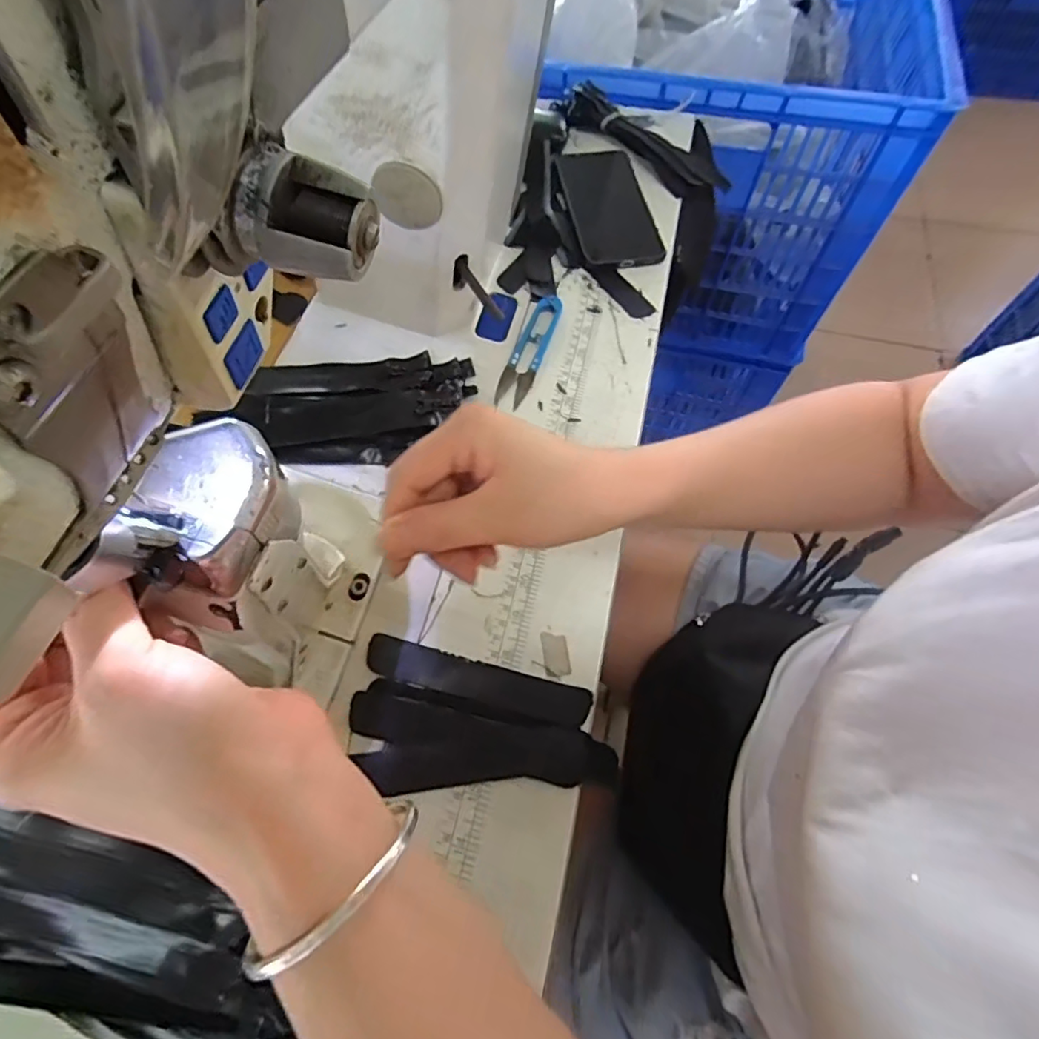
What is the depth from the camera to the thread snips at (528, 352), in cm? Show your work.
Opposite edges: (558, 297), (511, 408)
Real size across the line of sight ≈ 10.1 cm
Size in the image = √((558 − 511)² + (408 − 297)²) = 121 px
Focal length ≈ 570 px
Depth = focal length × real size / size in the image = 570 × 10.1 / 121 = 47.6 cm
